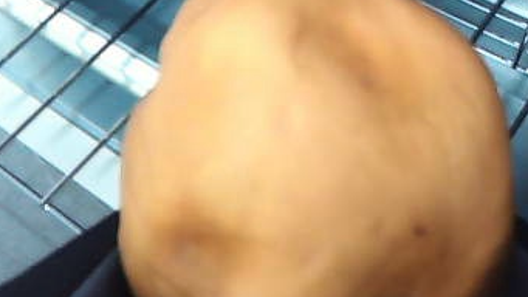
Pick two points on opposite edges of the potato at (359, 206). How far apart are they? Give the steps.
True span ≈ 5.5 cm
Edge pixels: (121, 206), (513, 206)
Span in the image = 513 - 121 = 392 px
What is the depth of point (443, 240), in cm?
8.9
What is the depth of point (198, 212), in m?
0.08
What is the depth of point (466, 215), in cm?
9.2
